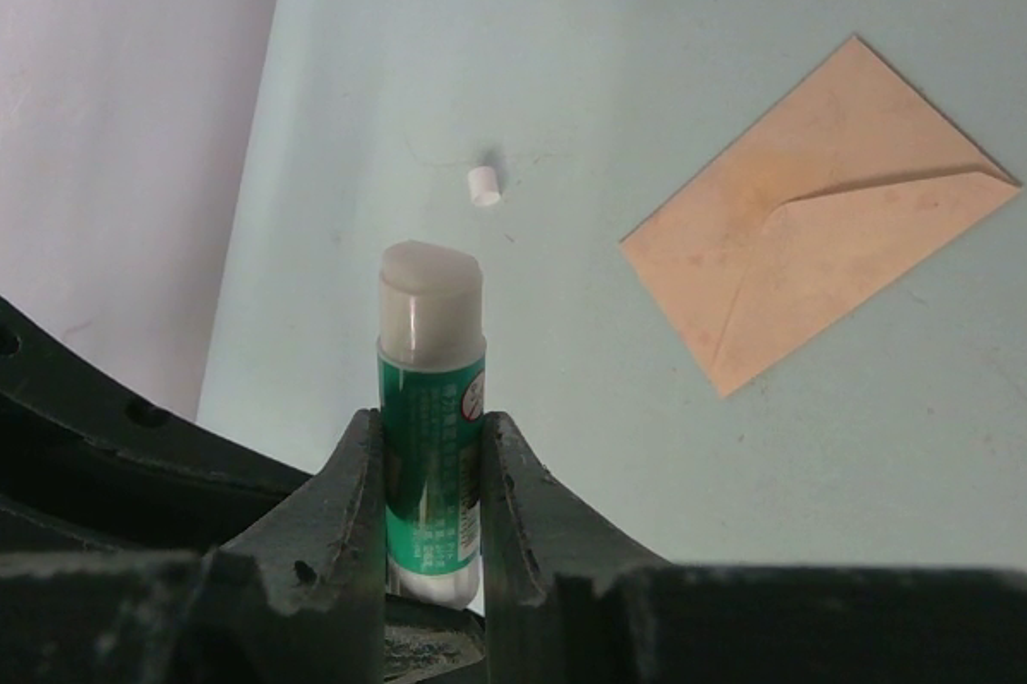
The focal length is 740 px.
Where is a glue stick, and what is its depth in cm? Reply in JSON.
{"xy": [431, 280], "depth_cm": 11.9}
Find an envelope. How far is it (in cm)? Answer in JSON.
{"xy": [849, 186], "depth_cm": 36.3}
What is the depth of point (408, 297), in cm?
11.8
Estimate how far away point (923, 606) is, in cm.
3.3
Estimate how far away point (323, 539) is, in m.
0.085
